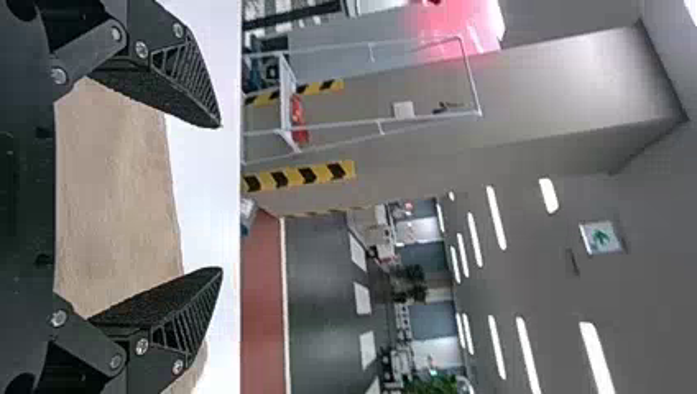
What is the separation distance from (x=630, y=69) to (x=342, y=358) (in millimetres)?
4372

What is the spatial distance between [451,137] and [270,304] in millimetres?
1800

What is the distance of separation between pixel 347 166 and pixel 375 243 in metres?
6.917

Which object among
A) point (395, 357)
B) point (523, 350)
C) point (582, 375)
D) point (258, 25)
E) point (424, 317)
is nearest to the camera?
point (258, 25)

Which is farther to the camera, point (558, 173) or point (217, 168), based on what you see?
point (558, 173)

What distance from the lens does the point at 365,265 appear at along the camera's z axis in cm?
839.3

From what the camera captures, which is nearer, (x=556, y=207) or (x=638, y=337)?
(x=638, y=337)

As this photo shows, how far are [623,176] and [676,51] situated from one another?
0.933m

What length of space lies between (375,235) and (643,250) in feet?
21.481

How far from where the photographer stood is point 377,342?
8223 millimetres

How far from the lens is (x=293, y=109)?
2.178 metres

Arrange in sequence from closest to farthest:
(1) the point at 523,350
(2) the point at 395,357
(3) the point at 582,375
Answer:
1. (3) the point at 582,375
2. (1) the point at 523,350
3. (2) the point at 395,357

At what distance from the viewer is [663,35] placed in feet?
6.731

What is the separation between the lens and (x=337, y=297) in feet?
16.559

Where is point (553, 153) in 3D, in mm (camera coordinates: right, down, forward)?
(1293, -273, 2303)

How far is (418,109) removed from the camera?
2.296 m

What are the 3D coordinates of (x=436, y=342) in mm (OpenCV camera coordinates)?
(2952, 5255, 12711)

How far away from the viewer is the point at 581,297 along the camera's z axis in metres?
3.574

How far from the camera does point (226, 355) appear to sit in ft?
1.575

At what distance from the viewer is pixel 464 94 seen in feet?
7.449

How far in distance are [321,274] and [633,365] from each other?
10.067 ft

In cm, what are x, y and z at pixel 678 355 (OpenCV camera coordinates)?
(213.9, 105.7, 234.4)

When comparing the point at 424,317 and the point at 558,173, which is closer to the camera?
the point at 558,173
